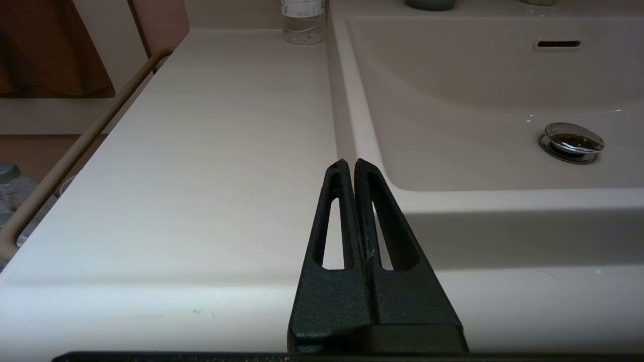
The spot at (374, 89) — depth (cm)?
About 42.3 cm.

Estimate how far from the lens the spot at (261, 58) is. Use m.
It's roughly 0.454 m from the lens.

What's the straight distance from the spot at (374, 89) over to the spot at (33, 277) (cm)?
~37.9 cm

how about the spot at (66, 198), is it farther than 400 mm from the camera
No.

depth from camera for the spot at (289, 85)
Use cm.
40.0 cm from the camera.

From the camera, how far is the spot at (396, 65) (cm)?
It's 44.8 cm away.

